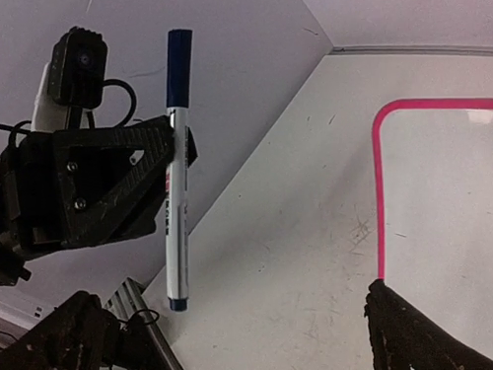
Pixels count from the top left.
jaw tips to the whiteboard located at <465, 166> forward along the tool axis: 3.4 inches
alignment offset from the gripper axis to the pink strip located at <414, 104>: right 4.5 inches, then up 0.9 inches
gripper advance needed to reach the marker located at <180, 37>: 4.1 inches
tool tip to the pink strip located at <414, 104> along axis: 4.8 inches
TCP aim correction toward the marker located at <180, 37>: left 1.0 inches, then up 2.4 inches
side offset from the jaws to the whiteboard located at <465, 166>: right 5.5 inches
